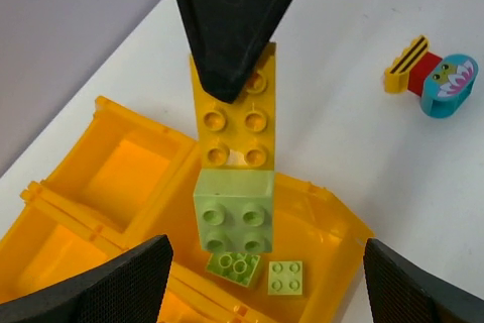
Calling sorted(objects, key=lambda o: o.y) on pixel coordinates with y pointing down, which is first, the yellow lego at pixel 236,131 or the lime green studded brick at pixel 285,273?
A. the yellow lego B. the lime green studded brick
A

Reading the photo row by row from the top, which of the lime green studded brick at pixel 285,273 or the yellow lego at pixel 236,131 would you reach first?
A. the lime green studded brick B. the yellow lego
B

